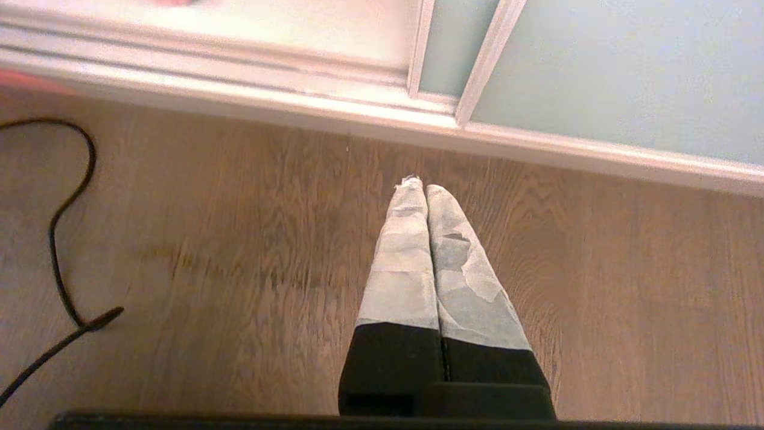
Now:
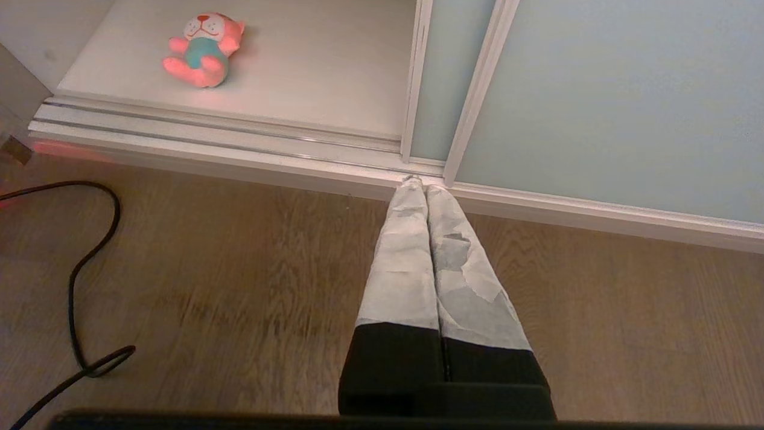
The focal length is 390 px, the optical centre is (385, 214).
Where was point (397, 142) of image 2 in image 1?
[403, 74]
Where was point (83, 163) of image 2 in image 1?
[47, 97]
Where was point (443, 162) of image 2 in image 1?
[456, 99]
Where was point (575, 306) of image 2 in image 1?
[592, 259]
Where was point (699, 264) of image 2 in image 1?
[731, 214]
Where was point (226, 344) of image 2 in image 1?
[221, 298]
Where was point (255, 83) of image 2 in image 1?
out of view
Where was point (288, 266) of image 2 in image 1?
[283, 214]
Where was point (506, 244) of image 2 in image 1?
[522, 192]
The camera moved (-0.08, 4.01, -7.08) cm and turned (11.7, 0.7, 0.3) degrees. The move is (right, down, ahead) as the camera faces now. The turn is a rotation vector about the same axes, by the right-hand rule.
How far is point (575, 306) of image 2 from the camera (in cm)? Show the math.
Same point in image 1: (592, 259)
Lens distortion: small
With the camera's turn undone = (592, 259) rotated by (-11.7, -0.7, -0.3) degrees = (596, 341)
Shift in y = 341 - 306 = 35 px
Pixels from centre = 341 - 214 = 127 px
Depth = (focal length * move down - pixels from centre * move ahead) / shift = (390 * 4.01 - 127 * (-7.08)) / 35 = (1563.9 - (-899.16)) / 35 = 2463.06 / 35 = 70.4 cm
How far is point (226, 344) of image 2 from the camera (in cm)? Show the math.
Same point in image 1: (221, 298)
Lens distortion: small
With the camera's turn undone = (221, 298) rotated by (-11.7, -0.7, -0.3) degrees = (204, 388)
Shift in y = 388 - 344 = 44 px
Pixels from centre = 388 - 214 = 174 px
Depth = (focal length * move down - pixels from centre * move ahead) / shift = (390 * 4.01 - 174 * (-7.08)) / 44 = (1563.9 - (-1231.92)) / 44 = 2795.82 / 44 = 63.5 cm
